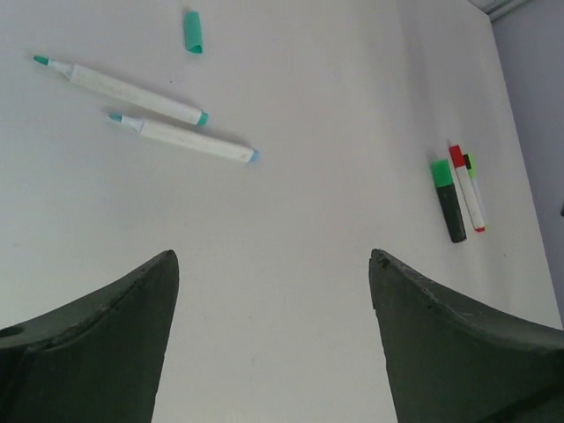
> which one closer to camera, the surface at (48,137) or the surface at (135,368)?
The surface at (135,368)
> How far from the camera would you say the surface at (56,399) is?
6.6 cm
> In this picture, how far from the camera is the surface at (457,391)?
7.7 cm
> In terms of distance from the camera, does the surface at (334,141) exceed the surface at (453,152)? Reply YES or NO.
NO
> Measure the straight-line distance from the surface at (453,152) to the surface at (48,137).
47.4 cm
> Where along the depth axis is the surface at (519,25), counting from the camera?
73.3 cm
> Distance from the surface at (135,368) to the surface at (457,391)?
8.0 cm
